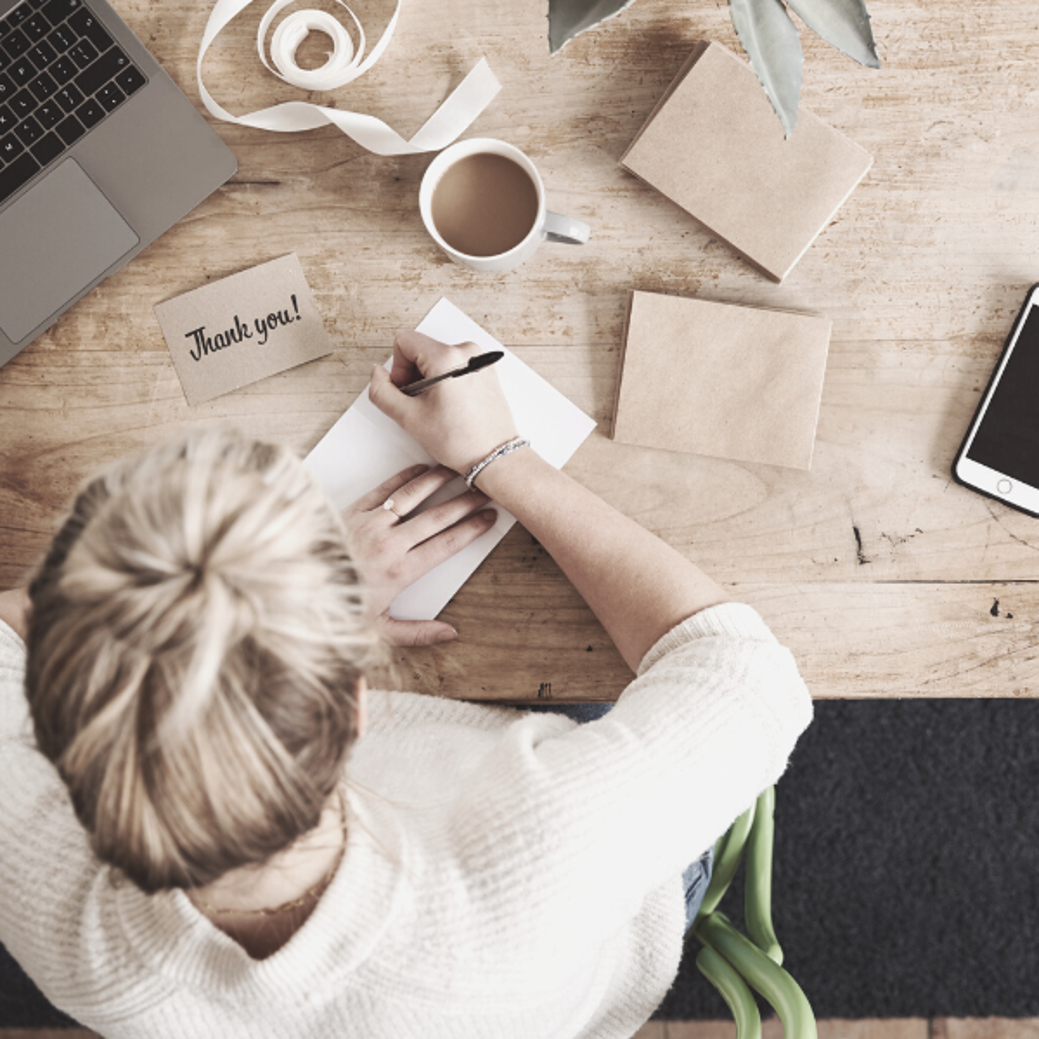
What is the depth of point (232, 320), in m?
0.808
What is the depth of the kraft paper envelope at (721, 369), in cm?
78.0
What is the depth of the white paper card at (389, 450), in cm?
79.9
